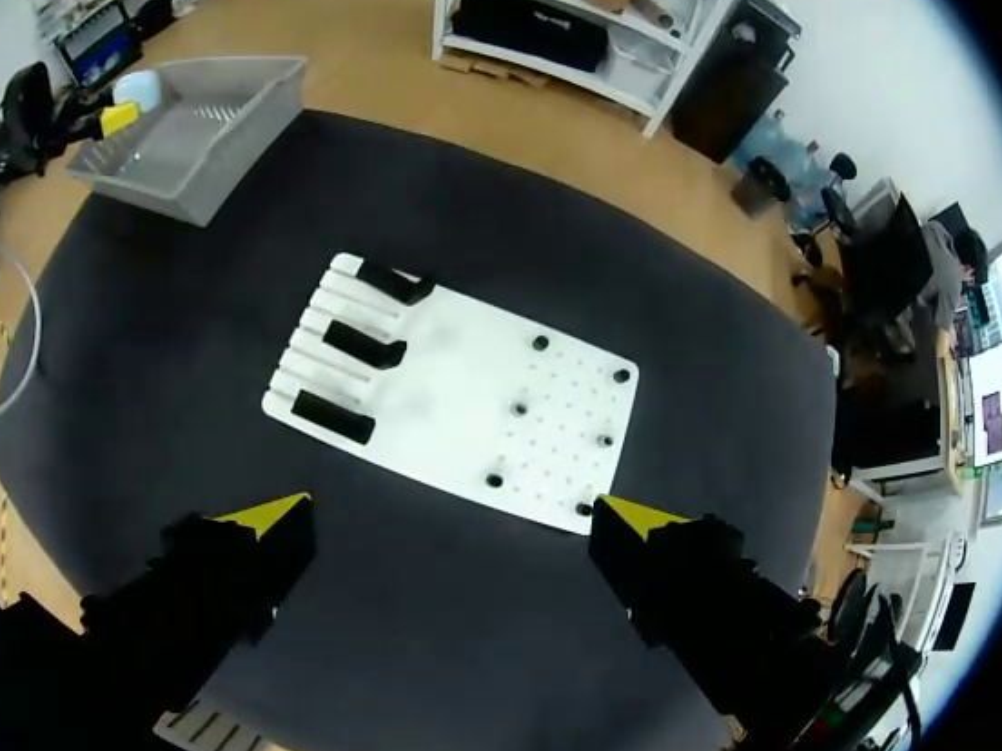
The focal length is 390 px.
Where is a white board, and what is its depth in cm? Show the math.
Position in the image: (500, 423)
Edges: (422, 481), (489, 306)
Size in the image = sqrt((489 - 422)^2 + (481 - 306)^2) = 187 px
Actual size ≈ 15.6 cm
Distance from the camera = focal length * actual size / size in the image = 390 * 15.6 / 187 = 32.5 cm
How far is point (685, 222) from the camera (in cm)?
136.1
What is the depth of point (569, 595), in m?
0.278
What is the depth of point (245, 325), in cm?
30.7
